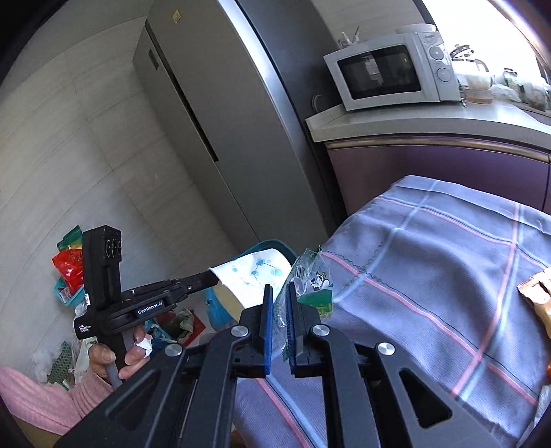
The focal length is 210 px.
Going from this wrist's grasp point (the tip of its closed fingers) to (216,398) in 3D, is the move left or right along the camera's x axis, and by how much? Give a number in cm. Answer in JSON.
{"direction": "left", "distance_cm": 1.9}

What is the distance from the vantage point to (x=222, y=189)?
3.667ft

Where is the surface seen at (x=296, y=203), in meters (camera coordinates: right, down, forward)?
(0.074, -0.131, 0.788)

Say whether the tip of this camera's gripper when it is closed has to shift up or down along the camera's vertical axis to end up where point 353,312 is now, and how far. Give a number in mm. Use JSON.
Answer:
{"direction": "down", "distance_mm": 38}

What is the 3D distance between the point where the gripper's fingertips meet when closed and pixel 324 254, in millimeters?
167

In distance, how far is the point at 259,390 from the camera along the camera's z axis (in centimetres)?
17.1

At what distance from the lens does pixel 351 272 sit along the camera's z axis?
24.1 cm

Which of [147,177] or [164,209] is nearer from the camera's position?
[147,177]

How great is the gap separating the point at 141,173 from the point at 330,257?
1.323 metres

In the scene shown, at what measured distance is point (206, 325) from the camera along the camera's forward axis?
1.372 metres

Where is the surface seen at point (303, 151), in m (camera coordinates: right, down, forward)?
(0.086, -0.281, 0.640)

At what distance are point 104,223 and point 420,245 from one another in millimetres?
1471

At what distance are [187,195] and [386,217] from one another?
1332mm

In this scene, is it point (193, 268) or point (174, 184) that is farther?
point (193, 268)

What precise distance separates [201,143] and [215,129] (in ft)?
0.611

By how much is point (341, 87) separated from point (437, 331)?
31.82 inches

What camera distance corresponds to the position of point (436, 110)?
15.07 inches

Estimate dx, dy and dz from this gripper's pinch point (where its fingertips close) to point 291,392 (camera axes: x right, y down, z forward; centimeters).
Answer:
(1.2, 10.7, 3.1)

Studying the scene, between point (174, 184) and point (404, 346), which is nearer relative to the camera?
point (404, 346)

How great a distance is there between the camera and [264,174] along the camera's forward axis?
79.2 centimetres

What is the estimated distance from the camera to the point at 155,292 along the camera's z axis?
181mm

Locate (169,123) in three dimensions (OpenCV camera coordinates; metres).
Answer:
(-0.641, -0.684, 1.008)

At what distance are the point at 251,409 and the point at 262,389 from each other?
1.00 inches

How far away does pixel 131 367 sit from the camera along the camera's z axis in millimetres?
167

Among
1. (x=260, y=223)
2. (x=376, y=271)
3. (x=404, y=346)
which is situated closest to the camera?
(x=404, y=346)

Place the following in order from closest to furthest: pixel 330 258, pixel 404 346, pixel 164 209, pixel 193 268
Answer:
pixel 404 346
pixel 330 258
pixel 164 209
pixel 193 268

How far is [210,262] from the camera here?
60.62 inches
